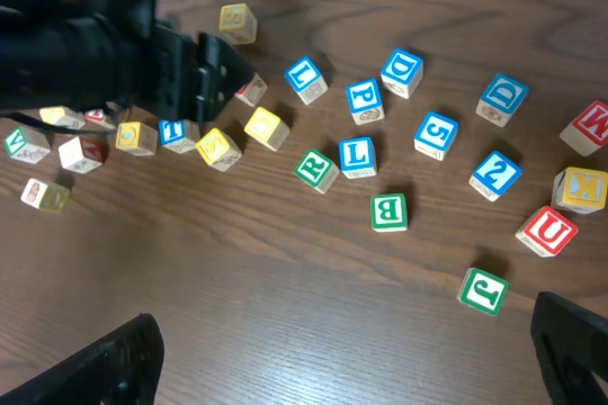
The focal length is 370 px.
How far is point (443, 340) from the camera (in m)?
0.32
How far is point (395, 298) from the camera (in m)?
0.34
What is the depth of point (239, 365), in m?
0.36
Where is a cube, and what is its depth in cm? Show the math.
Pixel: (507, 91)
Edges: (486, 90), (516, 108)
Size in pixels = √((516 − 486)² + (108 − 90)²) = 35 px
Actual size ≈ 3.0 cm
Depth = focal length × actual size ÷ size in pixels = 370 × 3.0 ÷ 35 = 31.7 cm
